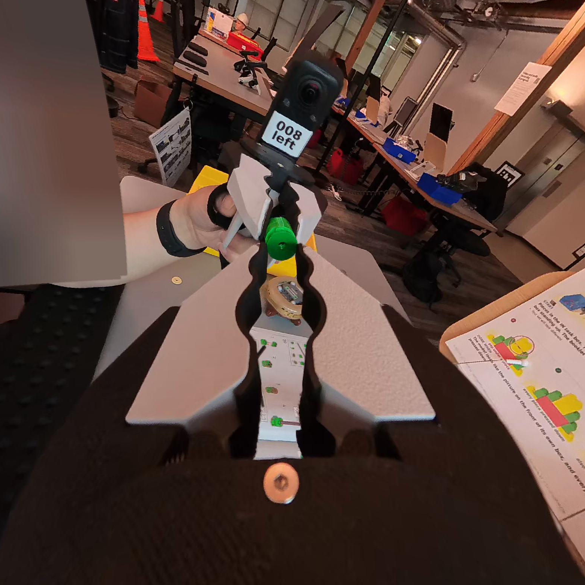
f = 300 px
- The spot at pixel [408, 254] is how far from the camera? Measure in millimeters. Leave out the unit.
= 3192
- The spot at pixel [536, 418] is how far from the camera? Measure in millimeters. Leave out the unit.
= 411
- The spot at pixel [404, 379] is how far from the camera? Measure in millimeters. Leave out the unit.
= 74
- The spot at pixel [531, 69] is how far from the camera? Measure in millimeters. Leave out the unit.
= 2758
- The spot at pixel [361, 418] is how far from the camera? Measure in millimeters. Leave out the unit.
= 67
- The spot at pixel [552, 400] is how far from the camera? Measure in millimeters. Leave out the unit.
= 408
